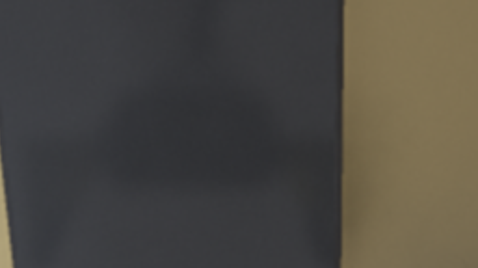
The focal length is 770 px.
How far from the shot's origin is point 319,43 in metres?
0.160

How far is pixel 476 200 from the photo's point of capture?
17.7cm

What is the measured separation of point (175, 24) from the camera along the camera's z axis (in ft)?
0.518

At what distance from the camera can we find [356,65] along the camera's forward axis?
0.169 m

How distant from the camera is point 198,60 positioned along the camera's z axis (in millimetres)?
160
